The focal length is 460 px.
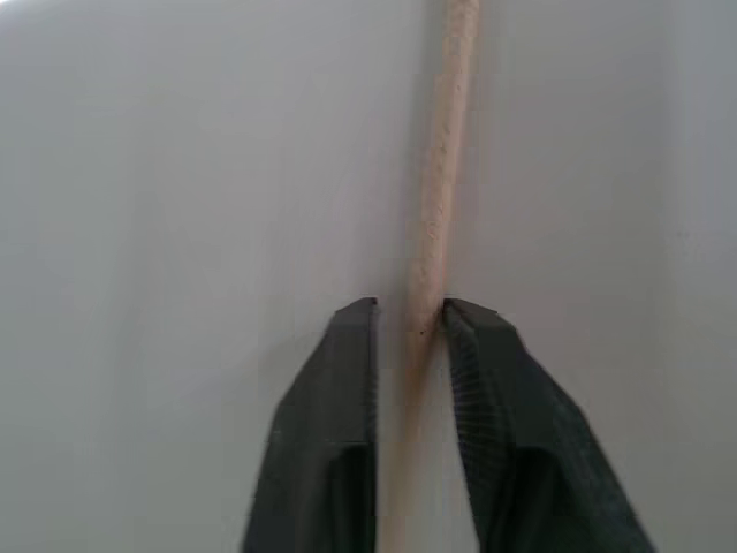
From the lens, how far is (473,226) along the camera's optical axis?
0.104 m

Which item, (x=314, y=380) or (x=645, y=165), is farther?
(x=645, y=165)

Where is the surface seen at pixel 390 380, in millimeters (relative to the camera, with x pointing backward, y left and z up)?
(-101, -6, -22)

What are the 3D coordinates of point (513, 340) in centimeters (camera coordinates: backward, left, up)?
(-7.5, -2.4, -1.0)

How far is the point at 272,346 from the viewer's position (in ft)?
0.358

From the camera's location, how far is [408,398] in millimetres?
99

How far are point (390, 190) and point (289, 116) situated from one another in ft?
0.107

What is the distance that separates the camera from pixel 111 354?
0.377 feet

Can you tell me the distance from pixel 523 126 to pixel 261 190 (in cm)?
6.5

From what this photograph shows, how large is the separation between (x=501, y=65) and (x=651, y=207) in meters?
0.049

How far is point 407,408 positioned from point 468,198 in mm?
49

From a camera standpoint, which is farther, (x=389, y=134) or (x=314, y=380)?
(x=389, y=134)

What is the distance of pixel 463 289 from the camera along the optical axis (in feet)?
0.334

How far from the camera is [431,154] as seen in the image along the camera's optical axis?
106mm

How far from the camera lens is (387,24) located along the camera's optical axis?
0.365 feet

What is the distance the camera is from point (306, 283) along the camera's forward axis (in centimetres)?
10.9

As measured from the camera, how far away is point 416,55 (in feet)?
0.359

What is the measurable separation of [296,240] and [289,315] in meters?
0.018

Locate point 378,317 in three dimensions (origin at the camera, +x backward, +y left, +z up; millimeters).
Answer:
(-102, -3, -8)

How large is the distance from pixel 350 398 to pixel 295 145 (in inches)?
2.81

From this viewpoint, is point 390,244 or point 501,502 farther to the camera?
point 390,244
